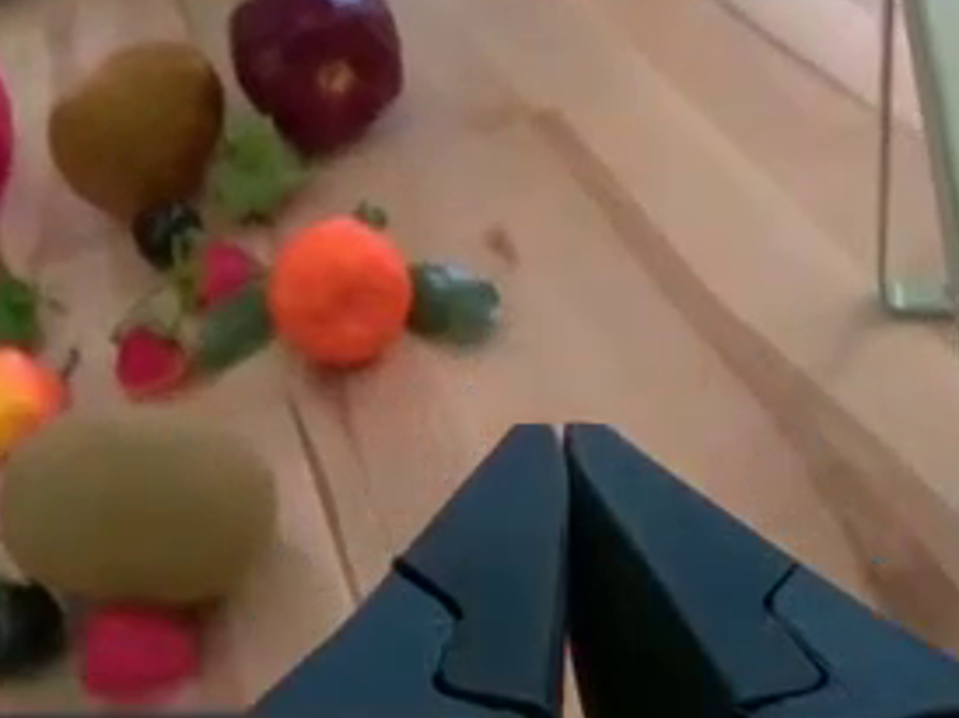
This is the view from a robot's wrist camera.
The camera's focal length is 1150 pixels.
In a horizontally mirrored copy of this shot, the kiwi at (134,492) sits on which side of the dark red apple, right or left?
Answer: Right.
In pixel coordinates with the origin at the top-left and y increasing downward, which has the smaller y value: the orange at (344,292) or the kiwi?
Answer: The orange.
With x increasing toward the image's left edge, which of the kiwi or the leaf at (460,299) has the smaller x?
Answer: The leaf.
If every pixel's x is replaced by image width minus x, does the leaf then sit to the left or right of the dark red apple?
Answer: Left.
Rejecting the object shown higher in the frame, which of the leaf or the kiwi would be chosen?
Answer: The kiwi.
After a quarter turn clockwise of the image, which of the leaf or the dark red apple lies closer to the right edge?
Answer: The dark red apple.
